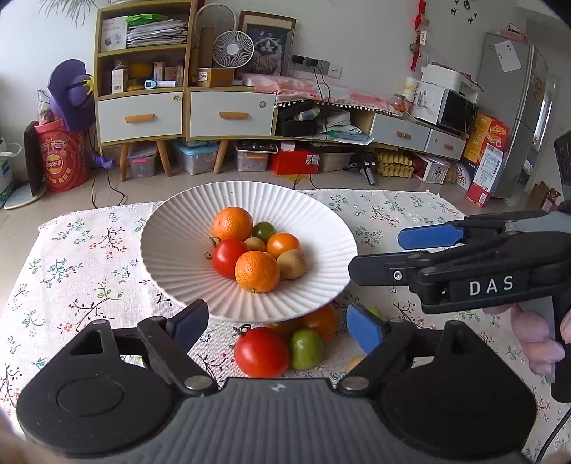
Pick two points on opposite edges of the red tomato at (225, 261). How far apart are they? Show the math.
Real size ≈ 3.4 cm
Edges: (219, 274), (236, 239)
Apparent size = sqrt((236 - 219)^2 + (274 - 239)^2) = 39 px
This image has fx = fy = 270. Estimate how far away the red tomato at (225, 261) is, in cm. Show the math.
Distance = focal length * real size / apparent size = 270 * 3.4 / 39 = 23.5 cm
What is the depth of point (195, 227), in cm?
27.0
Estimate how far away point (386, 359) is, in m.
0.067
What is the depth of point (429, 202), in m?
0.471
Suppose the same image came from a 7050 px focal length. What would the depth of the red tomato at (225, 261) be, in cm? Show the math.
Distance = focal length * real size / apparent size = 7050 * 3.4 / 39 = 614.6 cm
